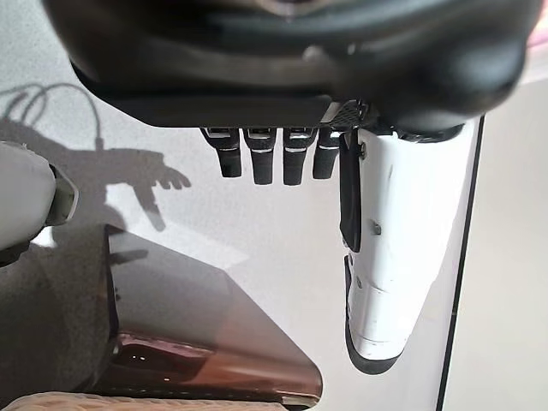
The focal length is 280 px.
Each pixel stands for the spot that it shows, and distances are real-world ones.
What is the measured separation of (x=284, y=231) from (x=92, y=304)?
45.9 cm

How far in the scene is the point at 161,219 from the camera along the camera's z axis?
58.6 cm

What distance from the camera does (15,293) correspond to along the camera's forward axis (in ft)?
1.473

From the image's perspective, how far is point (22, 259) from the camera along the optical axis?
45.6 centimetres

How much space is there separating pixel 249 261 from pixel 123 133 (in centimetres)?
40.5

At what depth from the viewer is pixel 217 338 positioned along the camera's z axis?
0.972 feet

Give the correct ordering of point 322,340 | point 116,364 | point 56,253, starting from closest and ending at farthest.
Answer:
point 116,364 → point 56,253 → point 322,340

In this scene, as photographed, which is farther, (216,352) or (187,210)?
(187,210)

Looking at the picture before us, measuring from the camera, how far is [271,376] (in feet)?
0.979

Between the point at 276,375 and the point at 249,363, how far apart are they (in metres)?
0.040

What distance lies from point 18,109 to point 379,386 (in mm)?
1275

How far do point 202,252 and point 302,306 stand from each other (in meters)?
0.356

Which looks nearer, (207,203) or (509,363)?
(207,203)

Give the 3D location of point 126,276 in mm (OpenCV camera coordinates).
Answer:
(-186, 90, 331)

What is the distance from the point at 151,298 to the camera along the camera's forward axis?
30.8 cm

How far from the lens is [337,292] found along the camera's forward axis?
89.5cm

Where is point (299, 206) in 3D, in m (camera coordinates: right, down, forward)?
(0.053, 0.016, 0.807)

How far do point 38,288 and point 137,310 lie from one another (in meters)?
0.342

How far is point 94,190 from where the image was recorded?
51.8 cm

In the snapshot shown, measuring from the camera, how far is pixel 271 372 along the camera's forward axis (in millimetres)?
301

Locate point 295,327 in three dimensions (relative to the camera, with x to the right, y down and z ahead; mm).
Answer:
(42, 363, 792)

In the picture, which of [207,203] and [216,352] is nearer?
[216,352]

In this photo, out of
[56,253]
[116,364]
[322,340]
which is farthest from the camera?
[322,340]
